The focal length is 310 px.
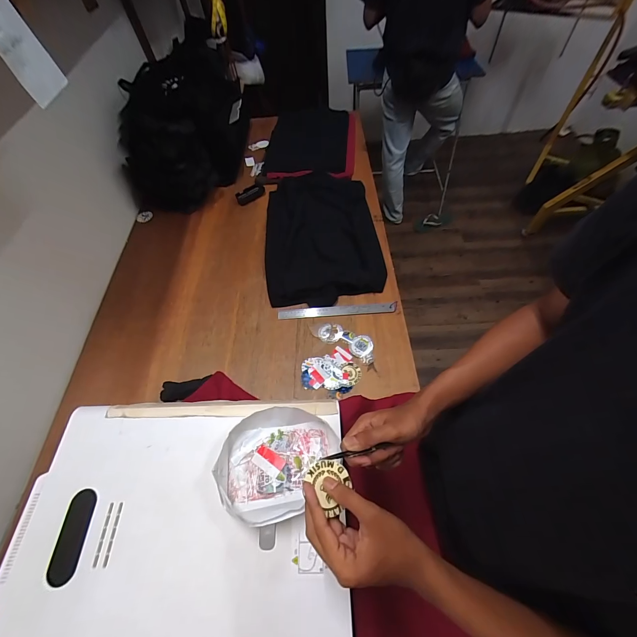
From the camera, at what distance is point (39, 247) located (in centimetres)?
79.5

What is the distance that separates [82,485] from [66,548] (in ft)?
0.28

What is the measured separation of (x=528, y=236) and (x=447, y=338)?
1.07 meters

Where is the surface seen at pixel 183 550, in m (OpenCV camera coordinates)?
(-0.206, 0.352, 0.466)

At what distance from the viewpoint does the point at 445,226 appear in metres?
2.16

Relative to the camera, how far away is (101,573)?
45.2cm

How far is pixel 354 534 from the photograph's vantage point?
36.1cm

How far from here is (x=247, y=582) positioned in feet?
1.45

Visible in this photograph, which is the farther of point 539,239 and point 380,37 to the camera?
point 539,239

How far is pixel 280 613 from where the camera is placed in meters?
0.42

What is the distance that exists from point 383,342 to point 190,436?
51.0 centimetres

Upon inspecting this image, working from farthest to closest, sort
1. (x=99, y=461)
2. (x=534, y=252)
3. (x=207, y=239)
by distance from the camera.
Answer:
(x=534, y=252) → (x=207, y=239) → (x=99, y=461)

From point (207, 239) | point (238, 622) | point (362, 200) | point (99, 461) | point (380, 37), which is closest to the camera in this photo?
point (238, 622)

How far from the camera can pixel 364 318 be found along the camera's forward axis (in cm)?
85.7

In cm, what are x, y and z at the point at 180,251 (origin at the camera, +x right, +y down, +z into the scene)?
(-45.3, -21.9, 100.5)

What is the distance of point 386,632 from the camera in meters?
0.50

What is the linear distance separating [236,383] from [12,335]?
64.2 cm

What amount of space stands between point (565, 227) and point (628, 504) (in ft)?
7.29

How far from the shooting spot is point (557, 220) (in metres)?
2.00

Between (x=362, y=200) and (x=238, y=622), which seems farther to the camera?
(x=362, y=200)

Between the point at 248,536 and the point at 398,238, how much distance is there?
6.510ft

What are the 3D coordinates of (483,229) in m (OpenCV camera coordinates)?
(1.166, -0.625, 2.158)
